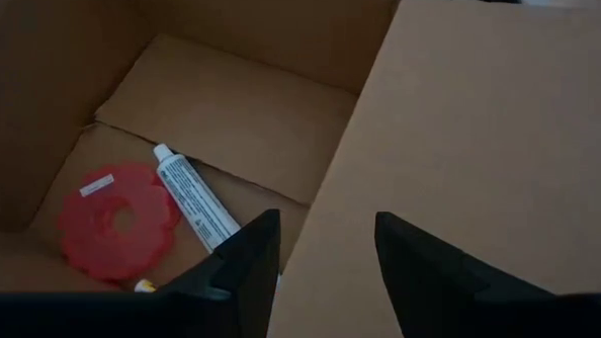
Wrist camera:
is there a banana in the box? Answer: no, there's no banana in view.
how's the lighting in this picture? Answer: it's pretty dim, with the inside of the box in shadow.
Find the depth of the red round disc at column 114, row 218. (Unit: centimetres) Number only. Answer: 33.6
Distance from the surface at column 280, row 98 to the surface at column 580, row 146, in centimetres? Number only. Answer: 27.9
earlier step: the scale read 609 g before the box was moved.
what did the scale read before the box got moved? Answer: it read 609 g.
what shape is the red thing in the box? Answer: round with a scalloped edge and a hole in the middle
